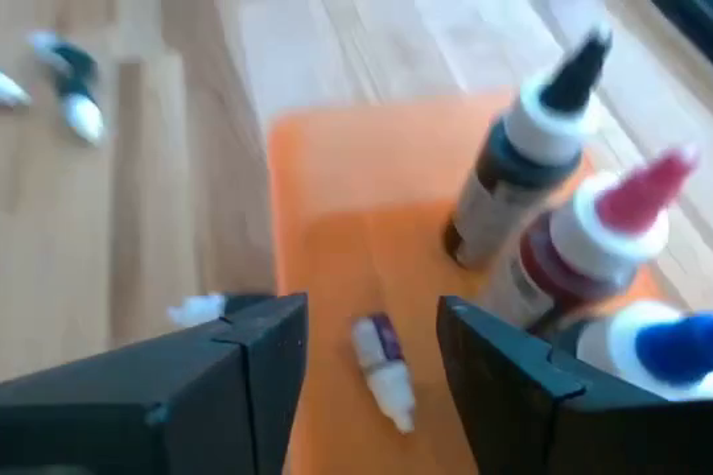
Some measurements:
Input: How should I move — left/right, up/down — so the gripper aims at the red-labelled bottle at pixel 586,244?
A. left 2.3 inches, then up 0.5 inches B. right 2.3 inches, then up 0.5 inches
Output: B
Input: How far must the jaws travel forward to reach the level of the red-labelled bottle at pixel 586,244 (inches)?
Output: 0.6 inches
